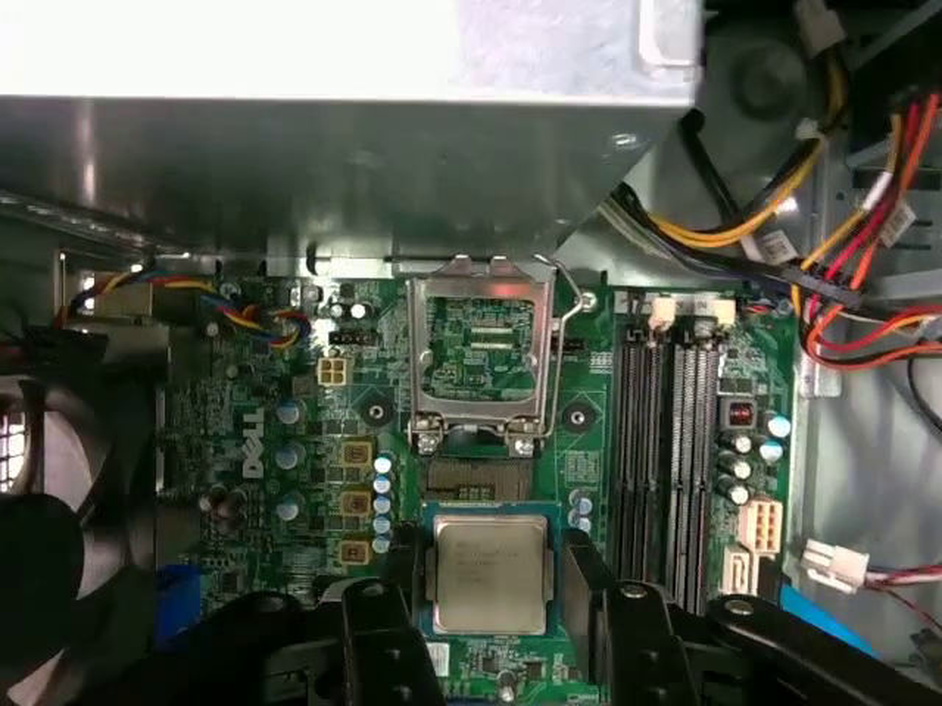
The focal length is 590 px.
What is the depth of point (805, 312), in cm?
19.2
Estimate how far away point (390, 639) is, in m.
0.091
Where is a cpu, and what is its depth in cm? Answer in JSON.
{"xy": [487, 575], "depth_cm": 15.6}
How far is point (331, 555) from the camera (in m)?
0.221
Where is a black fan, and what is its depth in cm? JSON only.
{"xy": [37, 531], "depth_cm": 12.5}
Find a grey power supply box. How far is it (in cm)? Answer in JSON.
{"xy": [340, 162], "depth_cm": 10.3}
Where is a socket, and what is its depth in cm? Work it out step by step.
Location: (476, 468)
Edge pixels: (426, 478), (532, 478)
Span in pixels = 532 - 426 = 106 px
Actual span: about 3.9 cm
Distance from the camera = focal length * actual span / span in pixels = 590 * 3.9 / 106 = 21.7 cm
